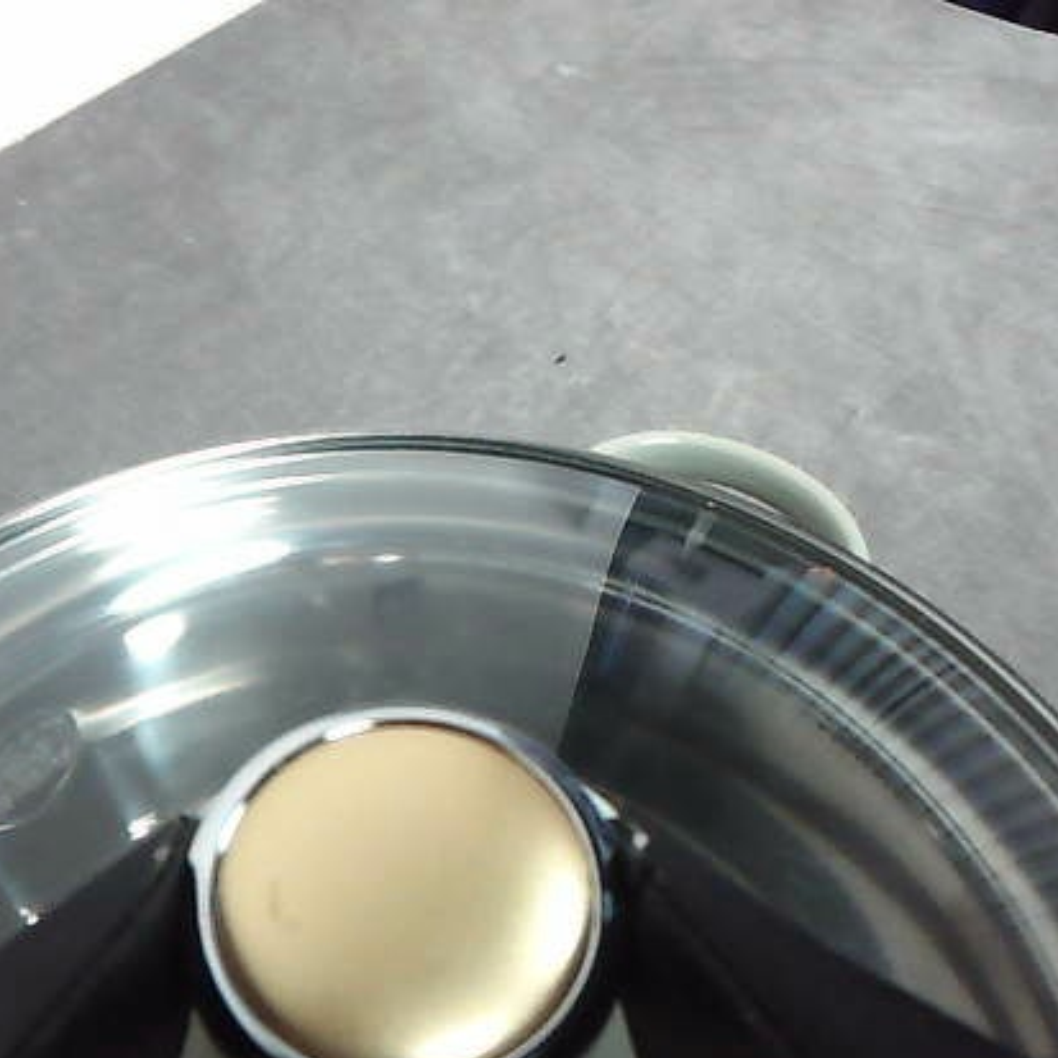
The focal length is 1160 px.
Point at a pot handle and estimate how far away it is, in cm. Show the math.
Location: (751, 472)
Endpoints: (635, 433), (854, 520)
Size in pixels = sqrt((854 - 635)^2 + (520 - 433)^2) = 236 px
Real size: about 5.3 cm
Distance from the camera = focal length * real size / size in pixels = 1160 * 5.3 / 236 = 26.1 cm
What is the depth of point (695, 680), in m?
0.19
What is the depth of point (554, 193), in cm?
52.2
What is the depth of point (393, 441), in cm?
21.6
